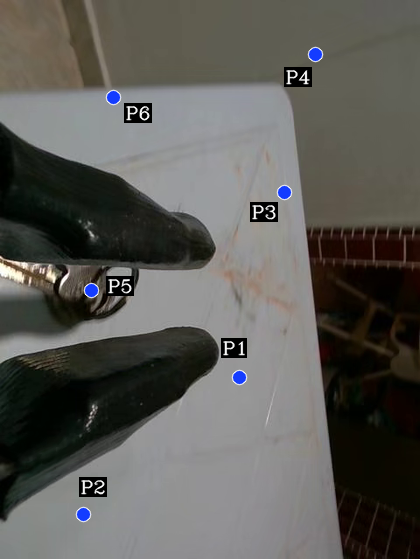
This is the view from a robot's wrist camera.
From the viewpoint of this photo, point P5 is 0.140 metres away.
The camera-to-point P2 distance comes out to 0.147 metres.
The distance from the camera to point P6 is 0.145 metres.
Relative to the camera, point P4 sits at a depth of 0.591 metres.
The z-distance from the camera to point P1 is 0.239 metres.
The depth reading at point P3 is 0.273 metres.
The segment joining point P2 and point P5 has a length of 0.096 metres.
